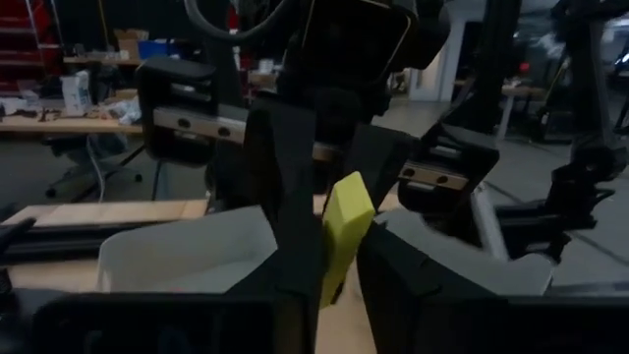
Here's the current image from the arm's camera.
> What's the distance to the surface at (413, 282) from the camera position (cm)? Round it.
6 cm
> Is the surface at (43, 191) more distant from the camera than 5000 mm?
no
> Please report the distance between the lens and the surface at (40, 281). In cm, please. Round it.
40 cm
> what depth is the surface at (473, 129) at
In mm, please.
457 mm
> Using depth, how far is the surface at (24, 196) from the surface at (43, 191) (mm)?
120 mm
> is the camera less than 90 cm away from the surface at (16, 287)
yes
